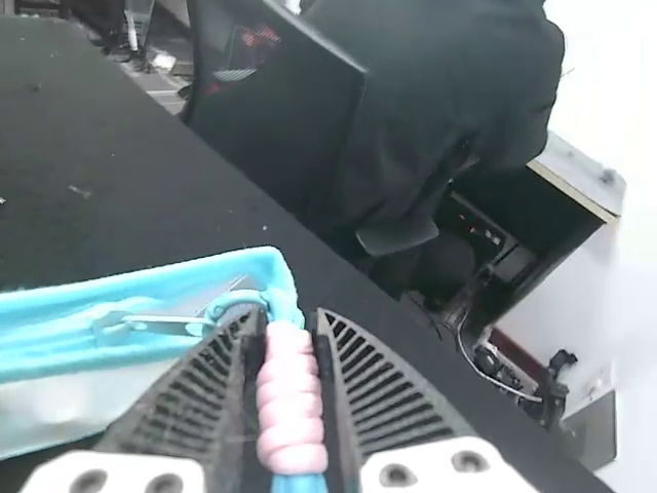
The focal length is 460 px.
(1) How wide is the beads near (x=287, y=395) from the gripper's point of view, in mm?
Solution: approximately 15 mm
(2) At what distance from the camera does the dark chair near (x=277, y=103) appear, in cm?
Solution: approximately 67.1 cm
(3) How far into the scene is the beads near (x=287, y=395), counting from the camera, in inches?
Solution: approximately 4.5 in
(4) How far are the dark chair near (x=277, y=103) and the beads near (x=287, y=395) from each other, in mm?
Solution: approximately 608 mm
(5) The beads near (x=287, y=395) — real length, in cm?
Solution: approximately 3.8 cm
